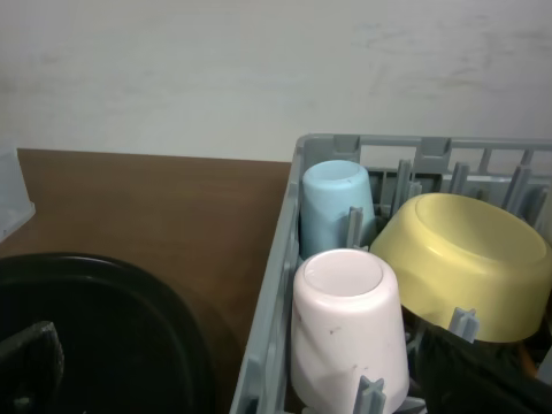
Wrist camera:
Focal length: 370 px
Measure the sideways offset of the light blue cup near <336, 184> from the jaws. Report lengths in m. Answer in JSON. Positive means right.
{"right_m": 0.083}

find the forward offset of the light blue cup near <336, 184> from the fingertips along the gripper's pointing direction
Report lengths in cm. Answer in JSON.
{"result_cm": 22.5}

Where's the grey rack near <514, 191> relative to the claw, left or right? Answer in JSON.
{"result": "right"}

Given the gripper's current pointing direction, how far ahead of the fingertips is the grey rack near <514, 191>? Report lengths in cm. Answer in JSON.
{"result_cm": 28.1}

